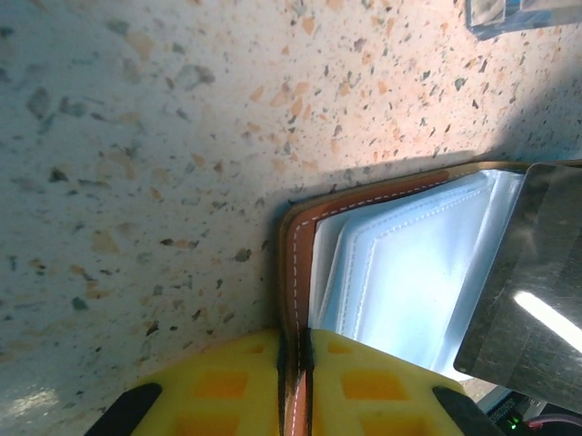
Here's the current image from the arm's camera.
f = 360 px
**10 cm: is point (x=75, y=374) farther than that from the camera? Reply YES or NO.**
NO

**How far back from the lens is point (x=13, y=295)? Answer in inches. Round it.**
Its depth is about 2 in.

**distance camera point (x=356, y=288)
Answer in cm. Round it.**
The camera is 9 cm from point (x=356, y=288).

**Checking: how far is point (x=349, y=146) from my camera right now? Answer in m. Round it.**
0.08 m or so.

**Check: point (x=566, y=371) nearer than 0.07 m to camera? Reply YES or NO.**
NO

